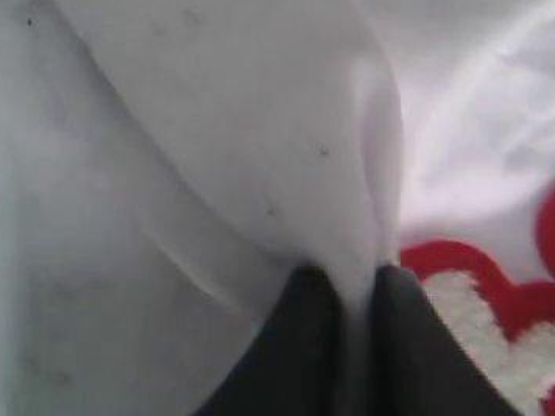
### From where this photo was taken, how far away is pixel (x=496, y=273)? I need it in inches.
Around 7.6 inches.

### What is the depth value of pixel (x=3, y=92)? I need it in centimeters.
Around 18.1 centimeters.

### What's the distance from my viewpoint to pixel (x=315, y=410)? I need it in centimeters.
Around 8.2 centimeters.

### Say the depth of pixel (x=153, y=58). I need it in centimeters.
Around 17.2 centimeters.

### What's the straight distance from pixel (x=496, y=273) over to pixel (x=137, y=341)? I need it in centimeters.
Around 8.8 centimeters.

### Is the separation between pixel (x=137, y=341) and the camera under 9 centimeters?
No.

